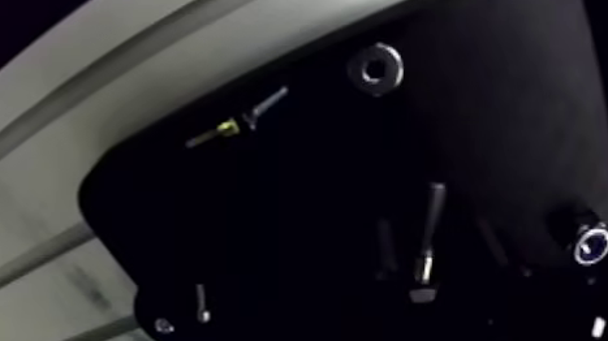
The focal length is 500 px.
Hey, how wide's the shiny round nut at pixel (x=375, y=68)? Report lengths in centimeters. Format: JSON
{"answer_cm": 1.7}
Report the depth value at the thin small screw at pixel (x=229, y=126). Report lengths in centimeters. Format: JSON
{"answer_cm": 15.8}
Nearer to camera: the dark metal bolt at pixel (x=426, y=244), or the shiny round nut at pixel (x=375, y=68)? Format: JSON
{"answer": "shiny round nut"}
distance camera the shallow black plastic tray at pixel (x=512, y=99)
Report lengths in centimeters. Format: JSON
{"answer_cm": 16.3}
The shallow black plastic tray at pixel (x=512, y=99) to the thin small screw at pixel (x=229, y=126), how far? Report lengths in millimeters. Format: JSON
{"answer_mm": 95}
